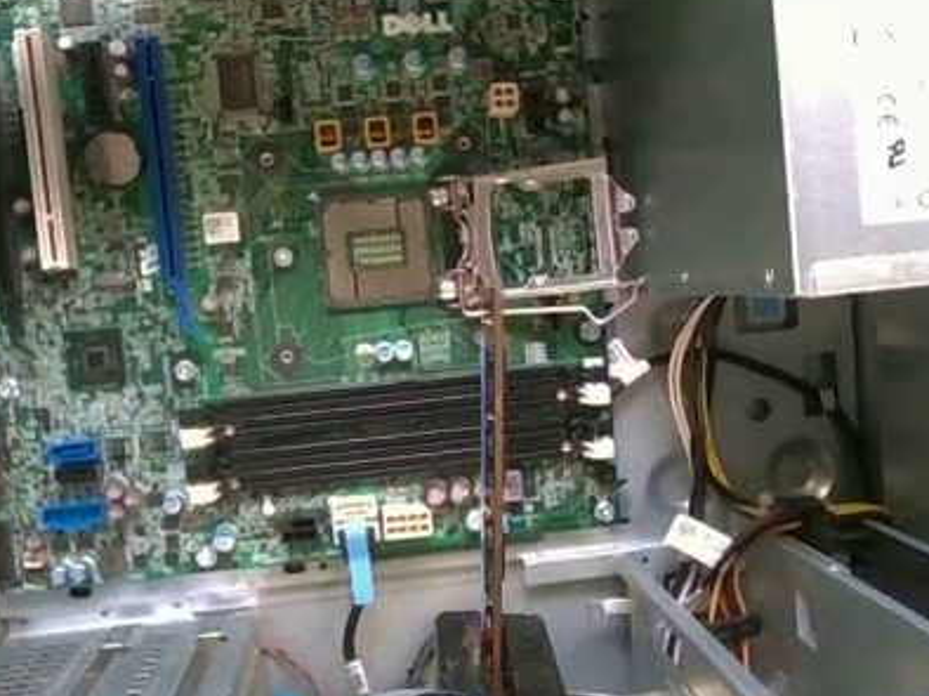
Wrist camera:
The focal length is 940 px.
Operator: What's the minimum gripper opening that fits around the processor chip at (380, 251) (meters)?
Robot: Looks like 0.040 m.
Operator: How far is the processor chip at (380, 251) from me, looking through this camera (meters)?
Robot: The camera is 0.358 m from the processor chip at (380, 251).
